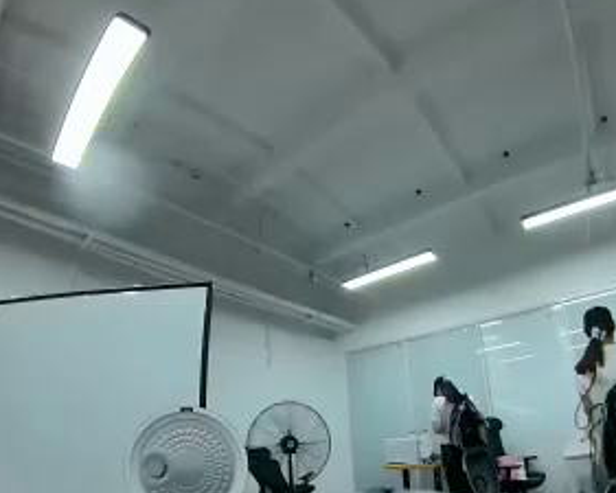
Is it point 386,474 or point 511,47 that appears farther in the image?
point 386,474

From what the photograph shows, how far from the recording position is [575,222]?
334.9cm

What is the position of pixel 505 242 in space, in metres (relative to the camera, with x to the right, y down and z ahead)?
(2.595, -0.158, 3.949)

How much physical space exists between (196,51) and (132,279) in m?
2.237

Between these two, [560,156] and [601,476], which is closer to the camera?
[601,476]

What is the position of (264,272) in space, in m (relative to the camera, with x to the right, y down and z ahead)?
(-0.594, 0.344, 4.531)

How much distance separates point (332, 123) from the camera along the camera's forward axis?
3.050 m

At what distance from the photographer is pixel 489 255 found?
4029 millimetres

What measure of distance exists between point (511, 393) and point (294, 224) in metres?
3.508

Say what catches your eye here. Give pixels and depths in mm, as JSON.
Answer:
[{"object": "lid", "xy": [187, 469], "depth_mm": 600}]

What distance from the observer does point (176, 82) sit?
109.05 inches

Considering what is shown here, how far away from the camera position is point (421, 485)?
3292mm

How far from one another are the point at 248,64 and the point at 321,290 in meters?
3.320

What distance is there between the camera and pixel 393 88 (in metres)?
2.711

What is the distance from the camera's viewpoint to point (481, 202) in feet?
12.053

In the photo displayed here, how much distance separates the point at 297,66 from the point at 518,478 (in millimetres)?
4305

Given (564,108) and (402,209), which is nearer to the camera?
(564,108)

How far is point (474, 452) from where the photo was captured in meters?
2.123
